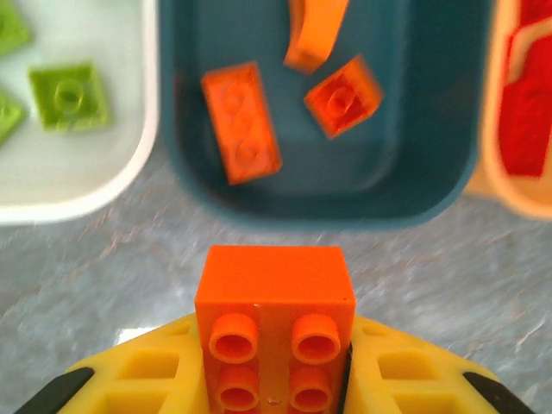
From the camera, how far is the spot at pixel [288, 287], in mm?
About 72 mm.
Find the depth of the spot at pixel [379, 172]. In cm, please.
23.5 cm from the camera.
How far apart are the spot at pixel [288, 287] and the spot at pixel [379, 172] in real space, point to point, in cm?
Approximately 18.3 cm.
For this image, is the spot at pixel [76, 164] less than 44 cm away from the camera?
Yes
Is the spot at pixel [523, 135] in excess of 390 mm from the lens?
No
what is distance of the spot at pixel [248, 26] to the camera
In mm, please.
Approximately 209 mm.
